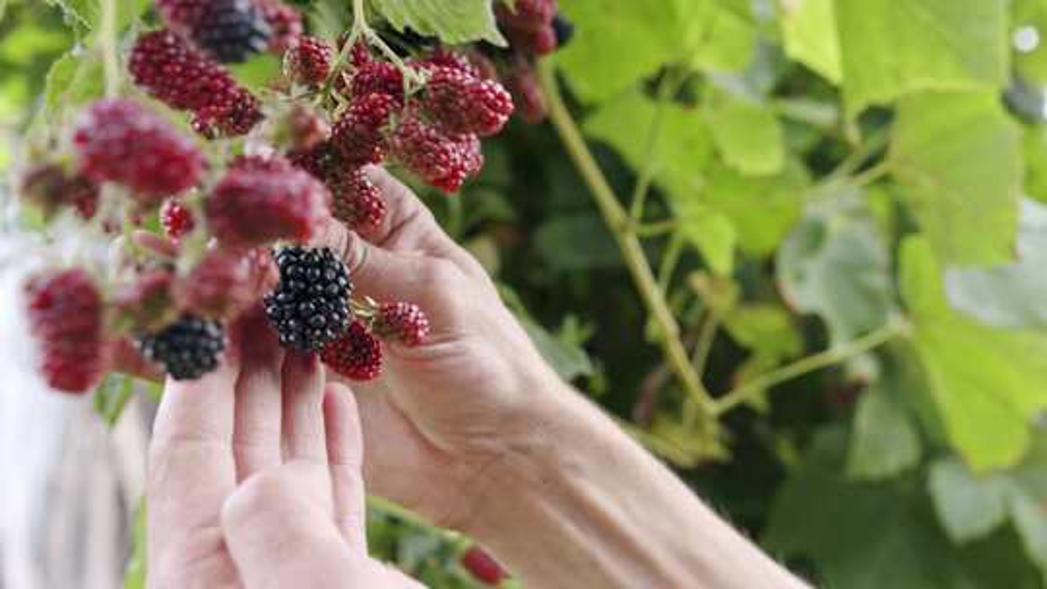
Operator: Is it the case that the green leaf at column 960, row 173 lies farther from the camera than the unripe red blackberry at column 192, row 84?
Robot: Yes
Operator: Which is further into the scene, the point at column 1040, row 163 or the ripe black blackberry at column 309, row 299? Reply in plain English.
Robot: It's the point at column 1040, row 163.
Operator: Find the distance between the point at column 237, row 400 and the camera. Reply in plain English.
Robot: Close to 54.4 cm.
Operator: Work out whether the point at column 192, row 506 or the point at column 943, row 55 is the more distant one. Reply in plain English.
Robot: The point at column 943, row 55 is the farther one.
